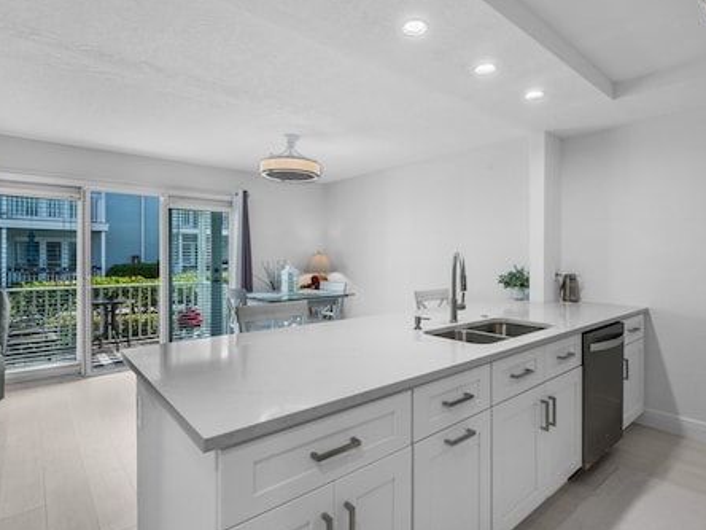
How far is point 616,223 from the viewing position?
3.10m

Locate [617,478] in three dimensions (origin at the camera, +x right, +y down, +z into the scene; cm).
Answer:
(152, 122, 219)

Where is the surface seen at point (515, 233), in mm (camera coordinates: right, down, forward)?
(1608, -312, 3838)

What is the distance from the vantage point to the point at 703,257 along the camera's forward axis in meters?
2.62

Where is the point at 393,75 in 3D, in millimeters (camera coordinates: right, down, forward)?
(269, -1187, 2542)

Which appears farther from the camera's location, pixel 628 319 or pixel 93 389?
pixel 93 389

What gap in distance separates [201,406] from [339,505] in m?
0.45

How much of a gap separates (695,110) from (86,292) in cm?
572

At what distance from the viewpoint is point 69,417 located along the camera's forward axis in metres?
3.42

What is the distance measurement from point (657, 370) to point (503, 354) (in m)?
2.13

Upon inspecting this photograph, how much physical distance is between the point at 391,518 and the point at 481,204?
3.47m

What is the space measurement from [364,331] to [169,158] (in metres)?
3.95

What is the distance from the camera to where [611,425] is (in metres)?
2.29

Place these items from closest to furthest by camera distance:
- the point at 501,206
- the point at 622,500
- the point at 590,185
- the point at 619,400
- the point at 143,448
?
the point at 143,448 → the point at 622,500 → the point at 619,400 → the point at 590,185 → the point at 501,206

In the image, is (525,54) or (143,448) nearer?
(143,448)

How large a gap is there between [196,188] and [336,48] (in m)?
3.70

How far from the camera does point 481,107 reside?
282cm

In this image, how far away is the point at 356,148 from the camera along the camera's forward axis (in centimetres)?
430

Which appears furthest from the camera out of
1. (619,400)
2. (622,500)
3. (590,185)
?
(590,185)

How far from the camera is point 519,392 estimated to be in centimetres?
168

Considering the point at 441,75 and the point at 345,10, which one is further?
the point at 441,75

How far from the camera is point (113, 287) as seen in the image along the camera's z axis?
18.0ft

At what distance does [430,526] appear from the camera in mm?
1327
